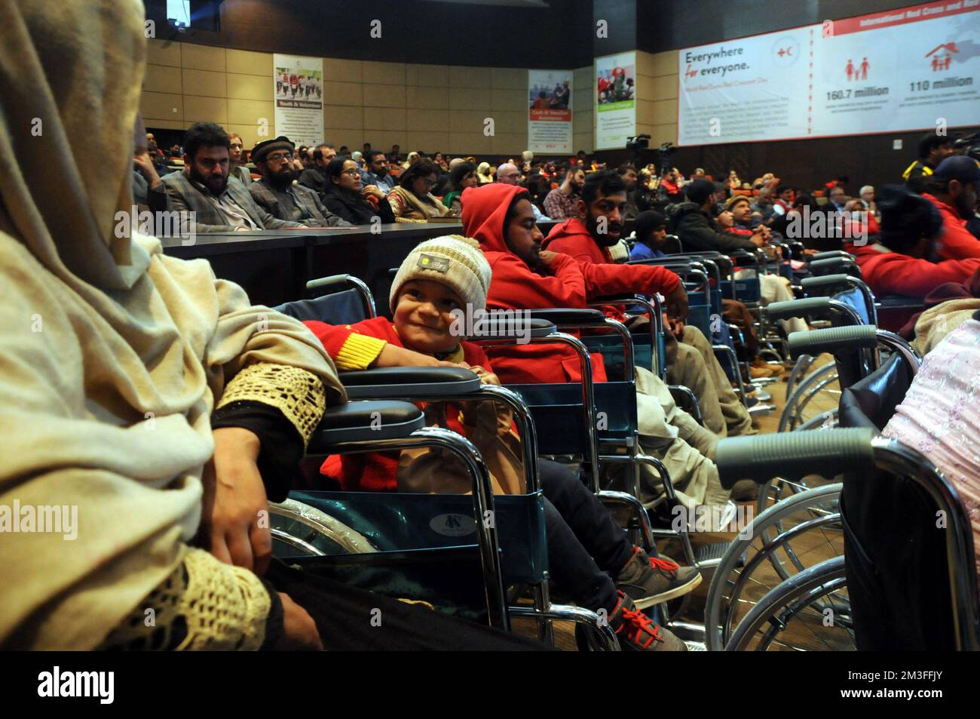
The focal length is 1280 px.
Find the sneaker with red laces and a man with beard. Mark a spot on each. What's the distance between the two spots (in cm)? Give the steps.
Sneaker with red laces: at (655, 579), depth ≈ 276.9 cm
Man with beard: at (690, 339), depth ≈ 441.6 cm
Offset in the image plane ≈ 64.2 cm
Depth offset = 441.6 − 276.9 = 164.7 cm
Distance = √(offset in the image plane² + depth offset²) = √(64.2² + 164.7²) = 176.8 cm
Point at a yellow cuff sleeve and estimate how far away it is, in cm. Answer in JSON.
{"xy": [281, 394], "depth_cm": 186.6}
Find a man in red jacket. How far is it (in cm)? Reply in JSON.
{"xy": [559, 361], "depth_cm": 341.3}
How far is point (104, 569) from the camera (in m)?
1.463
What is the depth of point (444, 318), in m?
2.742
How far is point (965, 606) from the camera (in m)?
1.698
